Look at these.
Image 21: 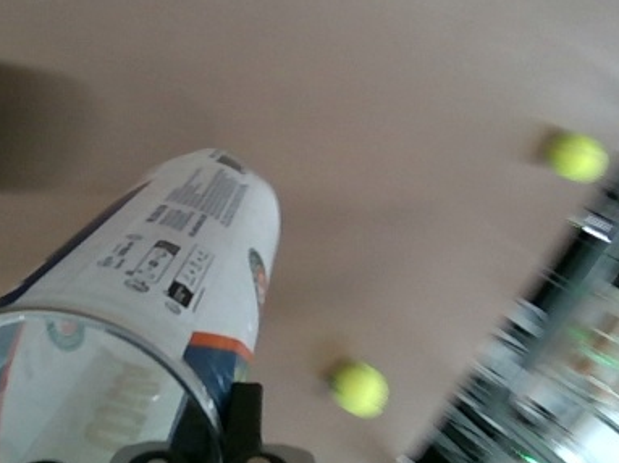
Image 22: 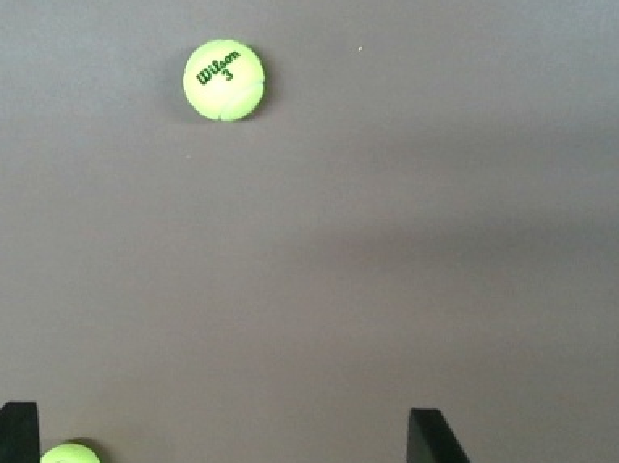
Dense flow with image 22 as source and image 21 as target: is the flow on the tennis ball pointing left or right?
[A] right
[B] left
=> A
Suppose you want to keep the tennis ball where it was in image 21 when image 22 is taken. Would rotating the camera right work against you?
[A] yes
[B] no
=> A
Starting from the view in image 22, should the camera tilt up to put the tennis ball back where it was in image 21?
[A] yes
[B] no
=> A
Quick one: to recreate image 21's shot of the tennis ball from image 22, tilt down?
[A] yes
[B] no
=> B
